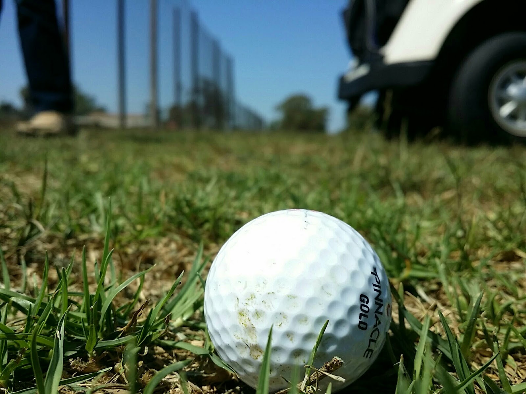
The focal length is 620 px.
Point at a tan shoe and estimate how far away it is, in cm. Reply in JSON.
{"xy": [47, 124], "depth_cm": 264.5}
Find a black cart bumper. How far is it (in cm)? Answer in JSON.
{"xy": [382, 77], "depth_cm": 248.7}
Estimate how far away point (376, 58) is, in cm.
254.0
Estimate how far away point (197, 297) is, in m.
1.33
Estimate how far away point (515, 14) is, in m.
2.41
